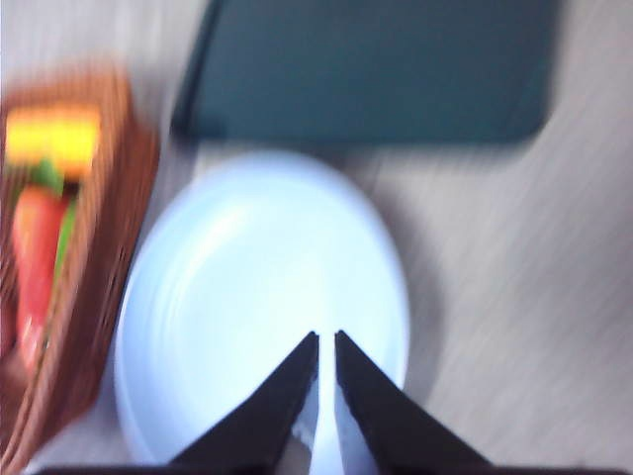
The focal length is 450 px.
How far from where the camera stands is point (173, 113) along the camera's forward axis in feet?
1.129

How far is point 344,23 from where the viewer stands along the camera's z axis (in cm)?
28.1

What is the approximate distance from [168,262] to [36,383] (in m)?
0.102

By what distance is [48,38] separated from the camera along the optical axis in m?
0.504

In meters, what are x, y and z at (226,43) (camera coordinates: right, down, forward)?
(-0.074, -0.145, 0.337)

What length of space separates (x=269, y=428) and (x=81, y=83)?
345 mm

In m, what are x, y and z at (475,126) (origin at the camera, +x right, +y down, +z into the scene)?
(0.074, -0.055, 0.222)

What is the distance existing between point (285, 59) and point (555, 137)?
17.7 cm

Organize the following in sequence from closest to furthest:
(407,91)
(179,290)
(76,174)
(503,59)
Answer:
1. (503,59)
2. (407,91)
3. (179,290)
4. (76,174)

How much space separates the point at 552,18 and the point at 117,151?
26.5 centimetres

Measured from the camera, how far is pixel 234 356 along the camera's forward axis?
272 mm

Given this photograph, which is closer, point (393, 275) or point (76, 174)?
point (393, 275)

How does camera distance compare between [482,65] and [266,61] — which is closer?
[482,65]

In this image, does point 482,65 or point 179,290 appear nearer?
point 482,65

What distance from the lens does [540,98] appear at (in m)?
0.208

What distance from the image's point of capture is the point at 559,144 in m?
0.206

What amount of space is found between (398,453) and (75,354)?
0.285m

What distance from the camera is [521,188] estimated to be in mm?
210

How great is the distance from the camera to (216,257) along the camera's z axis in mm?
301

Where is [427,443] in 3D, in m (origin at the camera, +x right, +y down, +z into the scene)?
(0.016, 0.032, 0.070)

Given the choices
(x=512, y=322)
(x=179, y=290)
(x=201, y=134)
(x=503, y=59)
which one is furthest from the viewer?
(x=201, y=134)

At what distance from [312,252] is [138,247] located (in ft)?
0.523

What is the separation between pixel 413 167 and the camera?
0.240 metres
